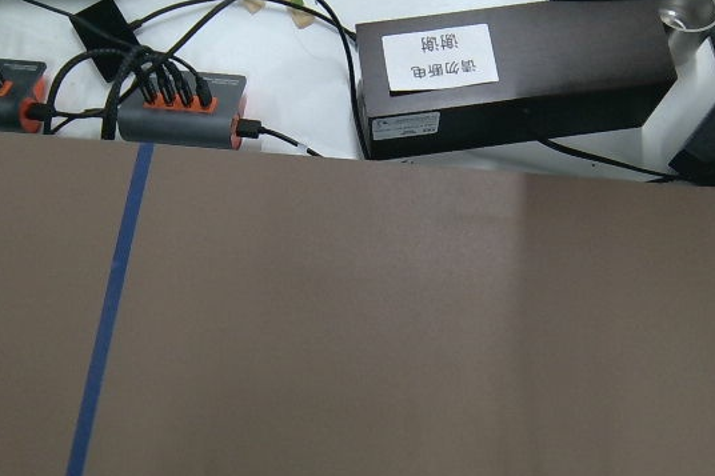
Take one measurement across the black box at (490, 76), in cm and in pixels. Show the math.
Actual size ≈ 22.8 cm
Endpoints: (360, 93), (670, 55)
Apparent size = sqrt((670 - 360)^2 + (93 - 55)^2) = 312 px
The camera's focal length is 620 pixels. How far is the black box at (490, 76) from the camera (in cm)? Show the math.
Depth = focal length * actual size / apparent size = 620 * 22.8 / 312 = 45.3 cm
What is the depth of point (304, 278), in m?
0.38
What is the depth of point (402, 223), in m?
0.39
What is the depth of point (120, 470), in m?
0.36
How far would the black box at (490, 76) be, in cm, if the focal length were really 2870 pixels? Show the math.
Depth = focal length * actual size / apparent size = 2870 * 22.8 / 312 = 209.7 cm
